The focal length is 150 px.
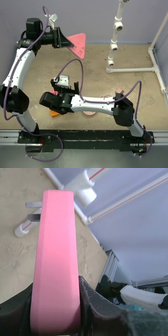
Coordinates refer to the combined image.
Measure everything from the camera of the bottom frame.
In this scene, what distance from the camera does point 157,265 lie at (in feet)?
2.97

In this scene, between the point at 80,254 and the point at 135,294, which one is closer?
the point at 135,294

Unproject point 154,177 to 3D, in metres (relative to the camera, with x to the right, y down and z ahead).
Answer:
(0.284, -0.300, 0.635)

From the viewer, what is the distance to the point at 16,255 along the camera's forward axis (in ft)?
1.57

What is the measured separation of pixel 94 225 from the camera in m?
0.89

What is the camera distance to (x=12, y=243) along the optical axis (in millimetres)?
479

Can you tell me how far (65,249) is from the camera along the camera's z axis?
0.11 metres

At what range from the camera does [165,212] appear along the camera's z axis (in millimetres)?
714

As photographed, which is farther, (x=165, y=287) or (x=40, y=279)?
(x=165, y=287)

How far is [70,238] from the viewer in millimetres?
116

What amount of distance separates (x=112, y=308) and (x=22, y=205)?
577 mm

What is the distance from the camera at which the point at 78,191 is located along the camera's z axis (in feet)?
1.02

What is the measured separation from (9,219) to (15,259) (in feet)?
0.47

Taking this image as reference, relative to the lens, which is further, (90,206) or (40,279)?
(90,206)

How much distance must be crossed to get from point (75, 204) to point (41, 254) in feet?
2.42

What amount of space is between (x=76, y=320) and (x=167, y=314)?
6.3 centimetres

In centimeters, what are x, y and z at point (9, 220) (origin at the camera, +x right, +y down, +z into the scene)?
(-25.8, -10.9, 49.5)
